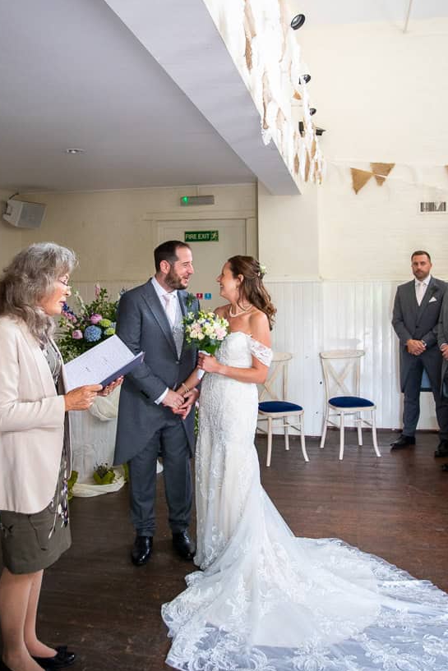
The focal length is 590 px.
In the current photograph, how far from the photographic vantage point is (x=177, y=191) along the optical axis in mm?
7326

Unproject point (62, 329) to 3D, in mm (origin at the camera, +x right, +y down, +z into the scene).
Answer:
(-2152, -79, 7854)

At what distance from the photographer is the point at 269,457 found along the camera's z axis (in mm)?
5545

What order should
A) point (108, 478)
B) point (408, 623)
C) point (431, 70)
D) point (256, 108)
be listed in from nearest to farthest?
point (408, 623) → point (256, 108) → point (108, 478) → point (431, 70)

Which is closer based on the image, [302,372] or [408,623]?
[408,623]

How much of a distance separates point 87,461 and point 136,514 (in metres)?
1.41

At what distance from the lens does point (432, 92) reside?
21.3 feet

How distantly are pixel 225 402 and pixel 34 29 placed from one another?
2.14 meters

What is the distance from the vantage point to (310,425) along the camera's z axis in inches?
266

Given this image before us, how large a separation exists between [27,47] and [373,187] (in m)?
4.50

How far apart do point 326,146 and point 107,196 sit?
284cm

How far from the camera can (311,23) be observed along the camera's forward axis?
6.55 m

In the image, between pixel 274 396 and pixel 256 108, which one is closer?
pixel 256 108

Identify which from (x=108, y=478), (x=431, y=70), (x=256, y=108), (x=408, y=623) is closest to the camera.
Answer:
(x=408, y=623)

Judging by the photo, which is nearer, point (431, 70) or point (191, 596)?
point (191, 596)

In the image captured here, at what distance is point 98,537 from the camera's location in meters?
3.88

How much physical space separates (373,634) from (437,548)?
1.23 metres

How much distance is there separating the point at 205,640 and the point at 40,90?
3320 millimetres

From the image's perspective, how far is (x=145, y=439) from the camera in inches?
136

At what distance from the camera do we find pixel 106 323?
15.2ft

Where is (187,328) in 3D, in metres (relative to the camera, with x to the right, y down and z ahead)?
(-0.20, -0.04, 3.19)

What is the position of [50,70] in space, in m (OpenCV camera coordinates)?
(-1.02, -1.56, 3.40)

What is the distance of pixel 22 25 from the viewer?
282 cm
